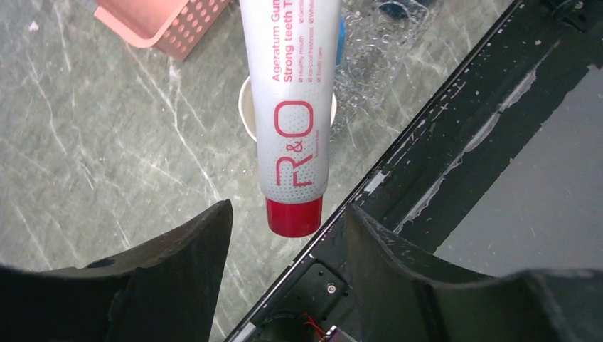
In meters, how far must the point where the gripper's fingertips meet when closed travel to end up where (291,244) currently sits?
0.246

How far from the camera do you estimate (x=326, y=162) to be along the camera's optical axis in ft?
0.439

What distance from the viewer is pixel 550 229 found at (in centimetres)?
37.5

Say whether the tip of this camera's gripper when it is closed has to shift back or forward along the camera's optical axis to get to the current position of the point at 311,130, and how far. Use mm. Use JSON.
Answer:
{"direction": "back", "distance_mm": 30}

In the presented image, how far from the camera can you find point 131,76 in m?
0.378

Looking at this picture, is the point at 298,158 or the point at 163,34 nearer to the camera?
the point at 298,158

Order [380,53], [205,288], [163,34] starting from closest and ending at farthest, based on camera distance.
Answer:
1. [205,288]
2. [163,34]
3. [380,53]

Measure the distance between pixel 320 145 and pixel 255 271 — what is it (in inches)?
11.89

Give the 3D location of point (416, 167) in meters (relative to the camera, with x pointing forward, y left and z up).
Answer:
(0.376, -0.142, 0.006)

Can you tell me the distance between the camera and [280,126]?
11.7 cm

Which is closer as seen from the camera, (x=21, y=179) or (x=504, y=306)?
(x=504, y=306)

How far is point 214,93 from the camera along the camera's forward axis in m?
0.377

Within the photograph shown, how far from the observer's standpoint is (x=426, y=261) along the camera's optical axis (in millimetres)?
79

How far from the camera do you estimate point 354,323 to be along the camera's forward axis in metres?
0.381

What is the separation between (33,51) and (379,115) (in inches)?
17.21

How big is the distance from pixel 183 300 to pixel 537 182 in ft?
1.421

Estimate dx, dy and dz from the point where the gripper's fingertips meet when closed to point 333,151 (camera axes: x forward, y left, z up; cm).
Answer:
(22.9, -4.7, 4.4)

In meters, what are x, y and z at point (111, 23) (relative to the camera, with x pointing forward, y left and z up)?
(0.293, 0.183, 0.144)

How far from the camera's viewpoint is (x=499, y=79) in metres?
0.369

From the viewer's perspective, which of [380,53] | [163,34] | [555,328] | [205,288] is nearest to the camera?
[555,328]

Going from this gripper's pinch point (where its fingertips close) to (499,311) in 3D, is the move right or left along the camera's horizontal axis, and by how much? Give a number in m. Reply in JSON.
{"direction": "right", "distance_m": 0.031}

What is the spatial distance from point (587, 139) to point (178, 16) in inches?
19.16

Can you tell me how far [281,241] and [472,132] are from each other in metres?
0.269

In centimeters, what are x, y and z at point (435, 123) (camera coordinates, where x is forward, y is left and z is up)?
(37.5, -16.5, 6.0)

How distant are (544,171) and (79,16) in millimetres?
604

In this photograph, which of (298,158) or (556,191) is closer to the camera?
(298,158)

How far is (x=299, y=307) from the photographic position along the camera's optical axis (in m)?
0.380
